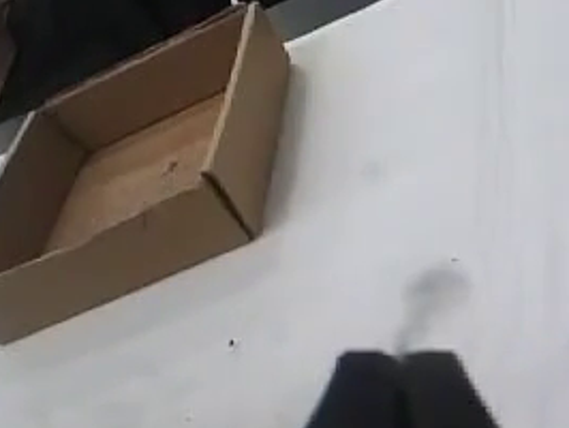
> I'm trying to tell which is farther from the camera, the spot at column 563, row 223 or the spot at column 469, row 33.
the spot at column 469, row 33
> Distance, the spot at column 563, row 223 to the spot at column 469, row 33?
~6.4 inches
> Depth to the spot at column 159, row 189, please.
~21.8 inches
> What distance separates the spot at column 232, row 405 from the camera?
~15.5 inches
